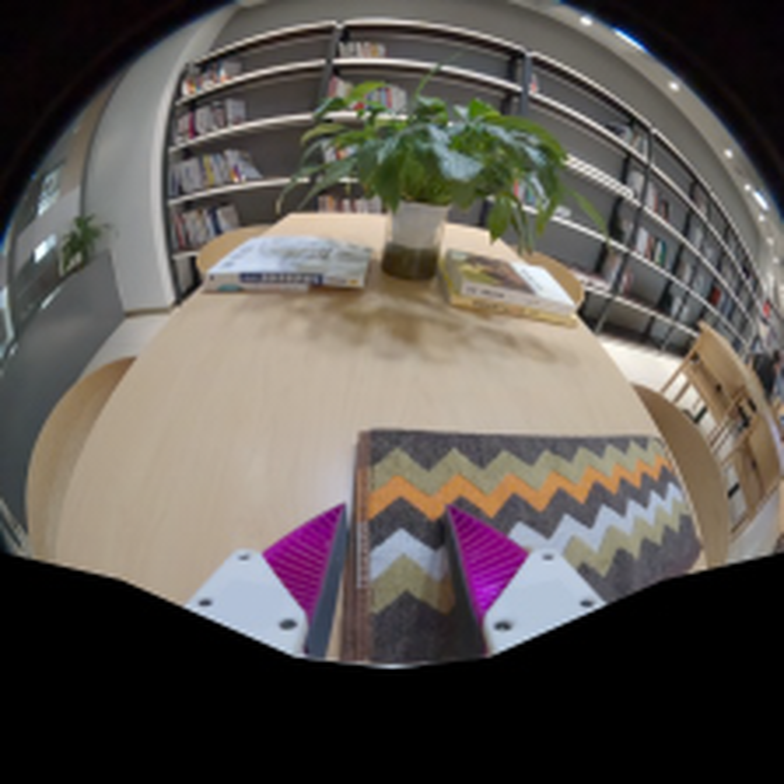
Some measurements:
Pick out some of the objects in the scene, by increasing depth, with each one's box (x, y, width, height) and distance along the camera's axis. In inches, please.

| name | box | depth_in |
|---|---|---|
| zigzag patterned cloth | [343, 430, 357, 232] | 7.5 |
| book | [203, 234, 168, 56] | 16.9 |
| book | [444, 248, 130, 67] | 17.0 |
| book | [438, 256, 140, 70] | 17.5 |
| wooden chair | [196, 224, 74, 52] | 24.4 |
| wooden chair | [525, 252, 59, 56] | 30.8 |
| book | [224, 150, 38, 32] | 50.9 |
| book | [217, 203, 21, 31] | 60.8 |
| book | [602, 248, 32, 46] | 71.3 |

